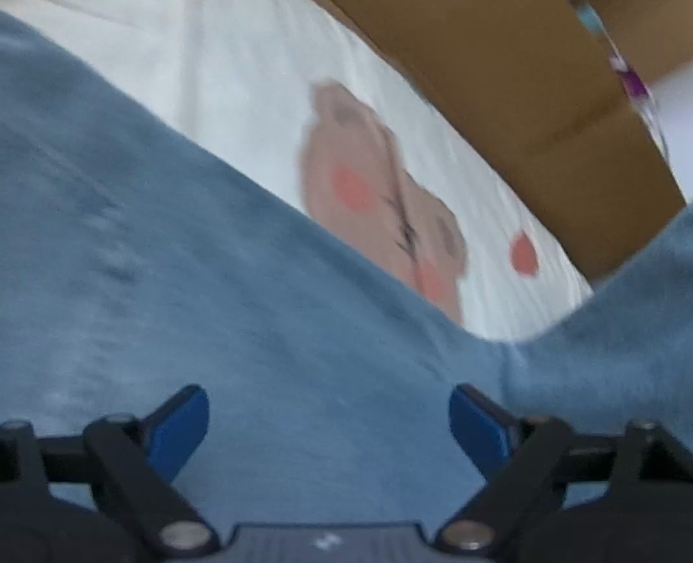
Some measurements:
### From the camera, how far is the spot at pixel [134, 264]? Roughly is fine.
205 millimeters.

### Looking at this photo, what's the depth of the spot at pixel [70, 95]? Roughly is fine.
187 millimeters.

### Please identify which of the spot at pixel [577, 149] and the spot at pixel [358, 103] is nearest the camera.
The spot at pixel [358, 103].

